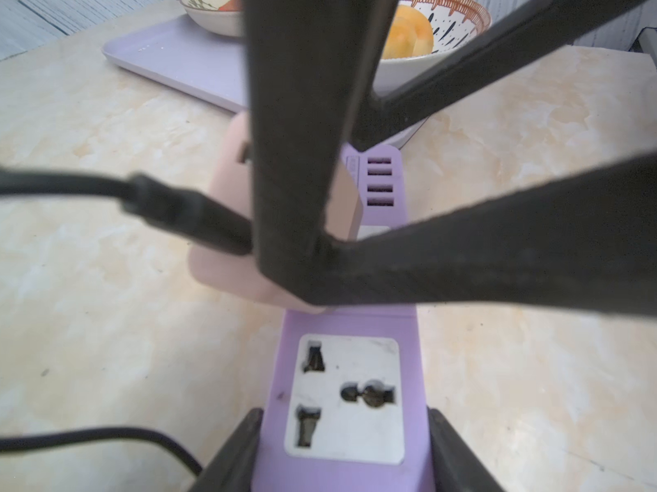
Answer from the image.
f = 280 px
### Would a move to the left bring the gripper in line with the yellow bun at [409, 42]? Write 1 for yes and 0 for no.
0

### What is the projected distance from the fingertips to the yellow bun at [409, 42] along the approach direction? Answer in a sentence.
To be level with the yellow bun at [409, 42], the gripper must still advance 0.204 meters.

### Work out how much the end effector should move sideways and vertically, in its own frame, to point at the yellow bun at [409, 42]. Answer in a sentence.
The sideways and vertical offset from the gripper's axis to the yellow bun at [409, 42] is 0.063 meters right and 0.129 meters up.

